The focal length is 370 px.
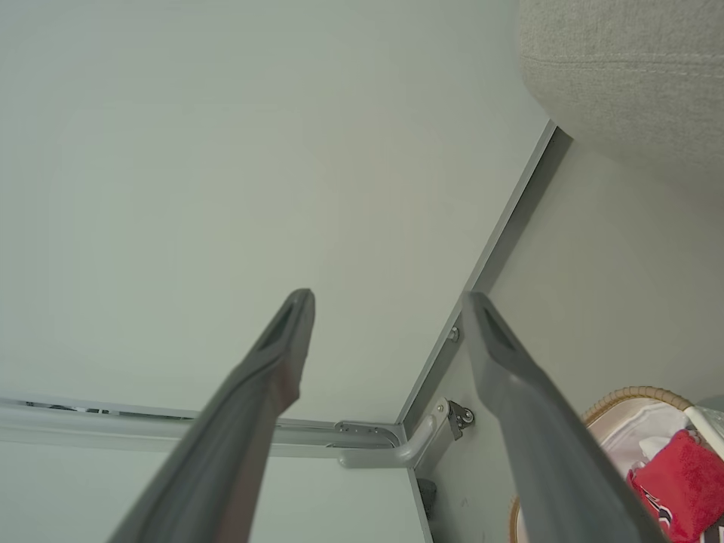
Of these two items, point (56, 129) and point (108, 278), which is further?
point (108, 278)

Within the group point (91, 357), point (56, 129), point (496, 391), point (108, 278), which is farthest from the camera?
point (91, 357)

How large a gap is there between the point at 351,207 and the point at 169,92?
0.32 metres

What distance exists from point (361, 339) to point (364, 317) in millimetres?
59

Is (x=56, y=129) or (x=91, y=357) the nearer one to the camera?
(x=56, y=129)

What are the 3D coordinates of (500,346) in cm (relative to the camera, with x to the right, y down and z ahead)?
(3.2, 1.7, 8.4)

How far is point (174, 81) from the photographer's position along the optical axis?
1.702 ft

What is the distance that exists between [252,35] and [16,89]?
1.078 feet

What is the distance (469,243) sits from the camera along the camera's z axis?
0.71m

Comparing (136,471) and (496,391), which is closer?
(496,391)

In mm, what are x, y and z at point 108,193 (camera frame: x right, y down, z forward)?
(-394, -121, 580)

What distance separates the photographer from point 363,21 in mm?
513

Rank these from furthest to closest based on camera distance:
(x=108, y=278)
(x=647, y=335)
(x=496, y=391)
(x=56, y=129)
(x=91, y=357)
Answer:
(x=91, y=357), (x=108, y=278), (x=56, y=129), (x=647, y=335), (x=496, y=391)

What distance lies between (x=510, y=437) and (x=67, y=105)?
0.68 m

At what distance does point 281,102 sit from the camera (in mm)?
552

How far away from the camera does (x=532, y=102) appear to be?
23.41 inches

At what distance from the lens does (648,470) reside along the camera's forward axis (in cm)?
29.3

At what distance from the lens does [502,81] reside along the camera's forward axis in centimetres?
57.3

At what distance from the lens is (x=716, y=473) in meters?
0.25

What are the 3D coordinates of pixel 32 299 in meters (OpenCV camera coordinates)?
(-0.579, 0.049, 0.650)

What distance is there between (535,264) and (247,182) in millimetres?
536

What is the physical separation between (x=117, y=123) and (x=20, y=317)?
0.42 metres

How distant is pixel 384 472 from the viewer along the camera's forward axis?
0.81 meters
